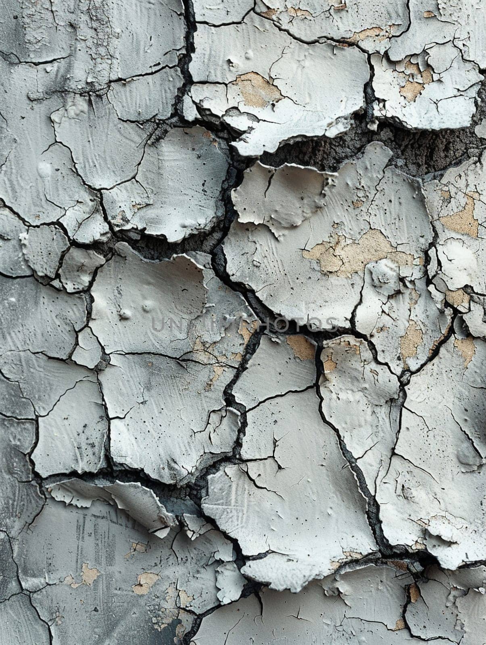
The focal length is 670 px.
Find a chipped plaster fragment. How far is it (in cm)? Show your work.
Pixel: (324, 234)
Edges: (227, 263), (424, 205)
Span in the image = sqrt((424 - 227)^2 + (263 - 205)^2) = 205 px
Actual span: about 9.0 cm
Depth = focal length * actual span / span in the image = 670 * 9.0 / 205 = 29.4 cm
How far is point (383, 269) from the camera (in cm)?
29.6
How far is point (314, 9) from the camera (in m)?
0.29
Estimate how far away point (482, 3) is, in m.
0.29
